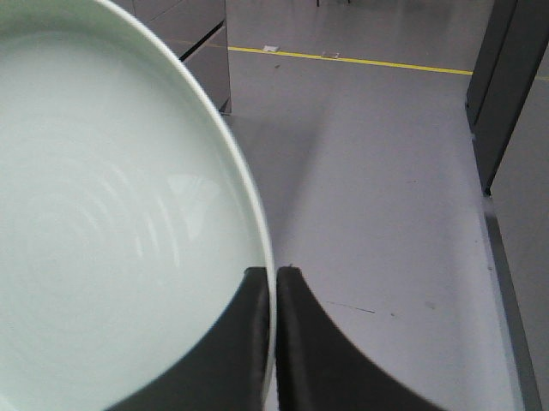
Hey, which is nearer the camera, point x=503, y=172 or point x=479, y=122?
point x=503, y=172
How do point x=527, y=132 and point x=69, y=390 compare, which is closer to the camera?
point x=69, y=390
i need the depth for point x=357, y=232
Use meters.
1.61 m
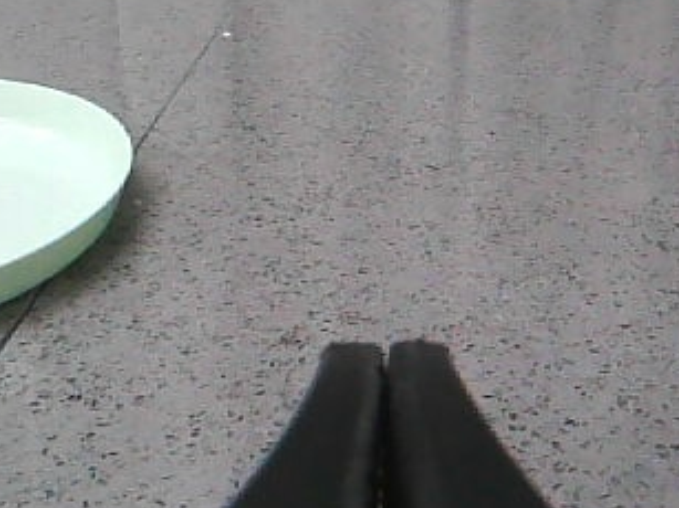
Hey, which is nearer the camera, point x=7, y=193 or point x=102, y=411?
point x=102, y=411
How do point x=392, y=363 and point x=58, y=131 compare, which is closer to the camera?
point x=392, y=363
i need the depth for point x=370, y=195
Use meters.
0.42 m
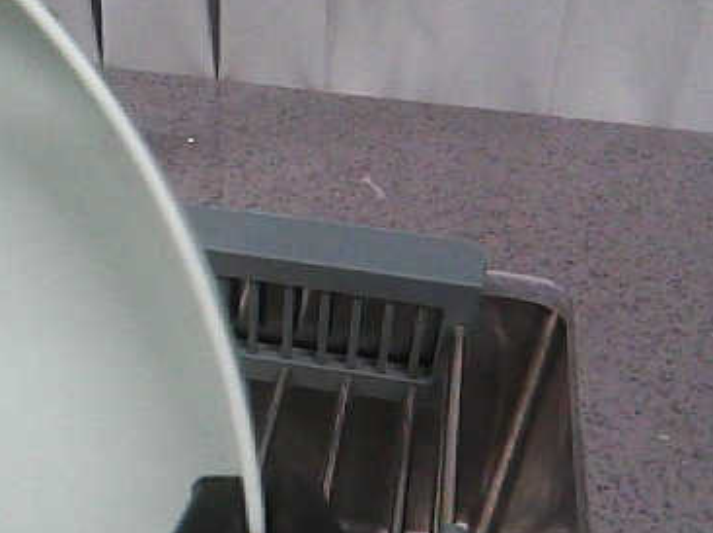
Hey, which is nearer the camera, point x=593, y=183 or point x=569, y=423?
point x=569, y=423
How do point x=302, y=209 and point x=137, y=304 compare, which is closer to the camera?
point x=137, y=304
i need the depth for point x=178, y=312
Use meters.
0.12 m
